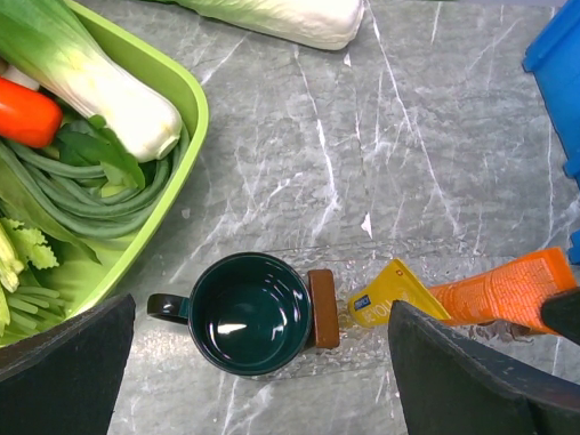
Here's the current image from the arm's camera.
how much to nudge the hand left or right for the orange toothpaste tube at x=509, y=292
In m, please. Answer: right by 0.128 metres
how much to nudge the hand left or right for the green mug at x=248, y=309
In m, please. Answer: left by 0.022 metres
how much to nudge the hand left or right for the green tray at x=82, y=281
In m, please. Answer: left by 0.169 metres
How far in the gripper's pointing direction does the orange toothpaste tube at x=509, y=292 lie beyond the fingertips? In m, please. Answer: 0.055 metres
